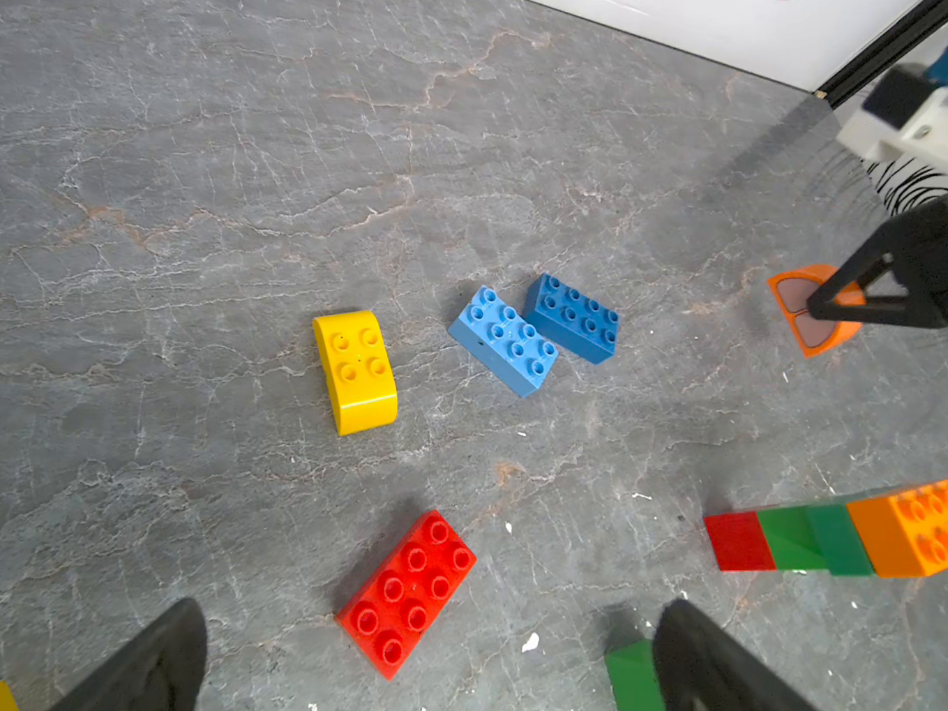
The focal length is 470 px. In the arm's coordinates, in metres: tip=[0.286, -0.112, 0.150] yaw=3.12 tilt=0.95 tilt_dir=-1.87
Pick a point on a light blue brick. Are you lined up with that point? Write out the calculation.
Light blue brick: pixel (492, 331)
Where the gripper would land if lowered vertically: (323, 596)
Offset right in the picture ≈ 0.085 m
Offset up in the picture ≈ 0.133 m
Picture right, in the arm's axes = (cos(yaw), sin(yaw)) = (cos(3.12), sin(3.12)) = (-1.000, 0.022)
Picture up, in the arm's axes = (-sin(yaw), cos(yaw)) = (-0.022, -1.000)
Move = offset right * picture right + offset up * picture up = 0.085 * (-1.000, 0.022) + 0.133 * (-0.022, -1.000) = (-0.088, -0.131) m
New position = tip + move = (0.286, -0.112) + (-0.088, -0.131) = (0.198, -0.243) m
Distance to move = sqrt((-0.088)^2 + (-0.131)^2) = 0.158 m
Lined up (within 0.02 m)? 0.158 >= 0.02, so no
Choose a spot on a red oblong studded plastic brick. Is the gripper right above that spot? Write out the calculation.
Red oblong studded plastic brick: pixel (390, 613)
Where the gripper would land if lowered vertically: (323, 596)
Offset right in the picture ≈ 0.028 m
Offset up in the picture ≈ -0.006 m
Picture right, in the arm's axes = (cos(yaw), sin(yaw)) = (cos(3.12), sin(3.12)) = (-1.000, 0.022)
Picture up, in the arm's axes = (-sin(yaw), cos(yaw)) = (-0.022, -1.000)
Move = offset right * picture right + offset up * picture up = 0.028 * (-1.000, 0.022) + (-0.006) * (-0.022, -1.000) = (-0.028, 0.007) m
New position = tip + move = (0.286, -0.112) + (-0.028, 0.007) = (0.258, -0.105) m
Distance to move = sqrt((-0.028)^2 + 0.007^2) = 0.029 m
Lined up (within 0.02 m)? 0.029 >= 0.02, so no
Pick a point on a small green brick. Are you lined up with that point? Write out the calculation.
Small green brick: pixel (831, 523)
Where the gripper would land if lowered vertically: (323, 596)
Offset right in the picture ≈ 0.237 m
Offset up in the picture ≈ 0.029 m
Picture right, in the arm's axes = (cos(yaw), sin(yaw)) = (cos(3.12), sin(3.12)) = (-1.000, 0.022)
Picture up, in the arm's axes = (-sin(yaw), cos(yaw)) = (-0.022, -1.000)
Move = offset right * picture right + offset up * picture up = 0.237 * (-1.000, 0.022) + 0.029 * (-0.022, -1.000) = (-0.238, -0.024) m
New position = tip + move = (0.286, -0.112) + (-0.238, -0.024) = (0.048, -0.136) m
Distance to move = sqrt((-0.238)^2 + (-0.024)^2) = 0.239 m
Lined up (within 0.02 m)? 0.239 >= 0.02, so no
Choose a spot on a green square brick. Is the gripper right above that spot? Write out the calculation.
Green square brick: pixel (785, 523)
Where the gripper would land if lowered vertically: (323, 596)
Offset right in the picture ≈ 0.247 m
Offset up in the picture ≈ 0.032 m
Picture right, in the arm's axes = (cos(yaw), sin(yaw)) = (cos(3.12), sin(3.12)) = (-1.000, 0.022)
Picture up, in the arm's axes = (-sin(yaw), cos(yaw)) = (-0.022, -1.000)
Move = offset right * picture right + offset up * picture up = 0.247 * (-1.000, 0.022) + 0.032 * (-0.022, -1.000) = (-0.248, -0.027) m
New position = tip + move = (0.286, -0.112) + (-0.248, -0.027) = (0.038, -0.139) m
Distance to move = sqrt((-0.248)^2 + (-0.027)^2) = 0.249 m
Lined up (within 0.02 m)? 0.249 >= 0.02, so no
